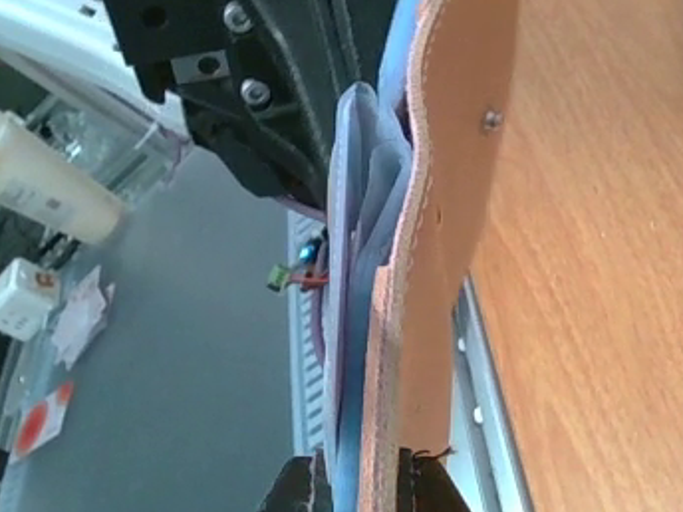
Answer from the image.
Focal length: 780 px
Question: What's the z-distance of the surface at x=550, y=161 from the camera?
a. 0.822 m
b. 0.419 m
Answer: b.

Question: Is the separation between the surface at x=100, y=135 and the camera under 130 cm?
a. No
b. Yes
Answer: b.

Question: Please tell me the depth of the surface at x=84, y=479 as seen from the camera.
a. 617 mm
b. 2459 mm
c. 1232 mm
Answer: a.

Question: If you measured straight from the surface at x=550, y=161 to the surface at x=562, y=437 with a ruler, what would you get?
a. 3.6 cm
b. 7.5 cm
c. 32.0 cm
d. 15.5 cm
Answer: d.

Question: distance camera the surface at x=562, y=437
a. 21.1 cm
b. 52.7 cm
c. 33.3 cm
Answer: c.

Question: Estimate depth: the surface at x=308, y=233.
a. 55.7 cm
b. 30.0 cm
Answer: a.

